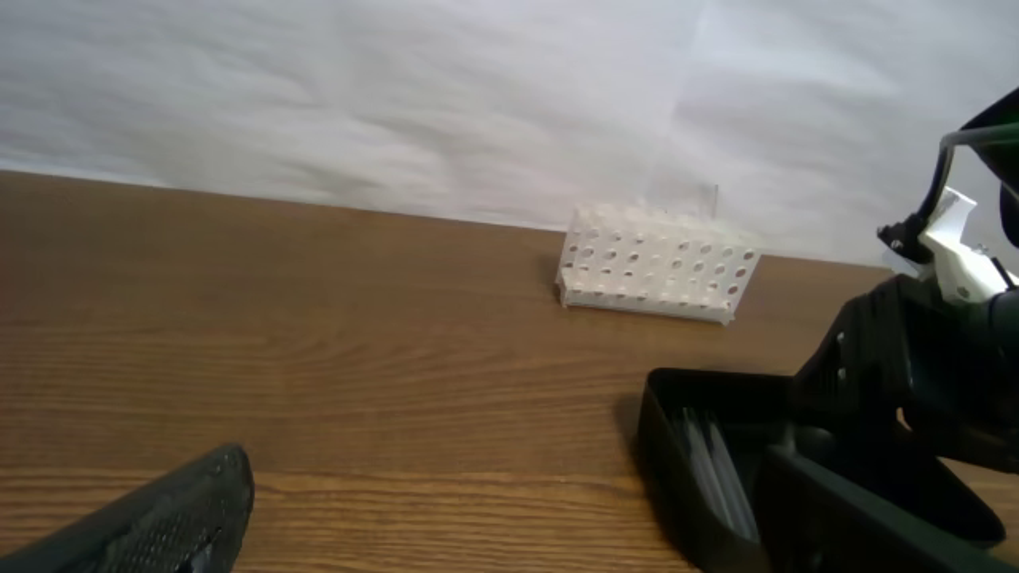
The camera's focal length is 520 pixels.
How far does the white perforated rack at [648, 261] lie from the point of view of this shot? [millimetres] roughly 490 mm
Could a parallel gripper set to 200 mm close around the white perforated rack at [648, 261]? (yes/no) yes
What is the true length of the white perforated rack at [648, 261], not its size in pixels? [millimetres] roughly 187 mm
